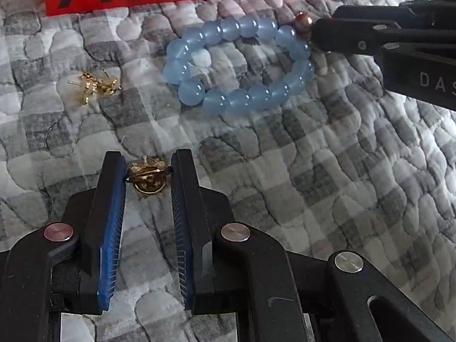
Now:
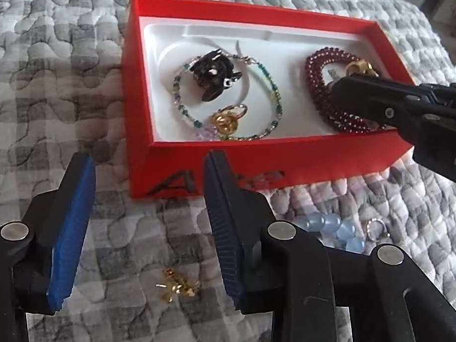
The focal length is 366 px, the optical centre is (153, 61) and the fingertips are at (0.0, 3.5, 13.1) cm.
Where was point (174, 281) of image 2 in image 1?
[91, 80]
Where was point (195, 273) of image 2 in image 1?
[116, 76]
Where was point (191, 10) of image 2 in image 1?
out of view
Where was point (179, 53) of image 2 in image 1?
out of view
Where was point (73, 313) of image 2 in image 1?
out of view
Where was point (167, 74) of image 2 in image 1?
out of view
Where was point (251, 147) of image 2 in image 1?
out of view
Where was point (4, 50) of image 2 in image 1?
out of view
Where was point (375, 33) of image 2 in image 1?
out of view
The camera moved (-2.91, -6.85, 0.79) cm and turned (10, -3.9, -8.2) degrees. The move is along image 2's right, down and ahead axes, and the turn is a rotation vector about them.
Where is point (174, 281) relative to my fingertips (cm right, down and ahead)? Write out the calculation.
In image 1: (91, 80)
Lens distortion: too large to triangulate
Depth by eye ≈ 15.0 cm
Right of the camera ≈ 1.0 cm
Down from the camera ≈ 10.3 cm
Offset = (right, down, depth) - fingertips = (1.0, 10.3, 15.0) - (0.0, 3.5, 13.1) = (1.0, 6.8, 1.9) cm
Between the fingers? no
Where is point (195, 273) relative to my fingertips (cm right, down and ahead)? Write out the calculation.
In image 1: (116, 76)
Lens distortion: too large to triangulate
Depth by eye ≈ 15.5 cm
Right of the camera ≈ 2.1 cm
Down from the camera ≈ 10.2 cm
Offset = (right, down, depth) - fingertips = (2.1, 10.2, 15.5) - (0.0, 3.5, 13.1) = (2.1, 6.7, 2.4) cm
Between the fingers? no
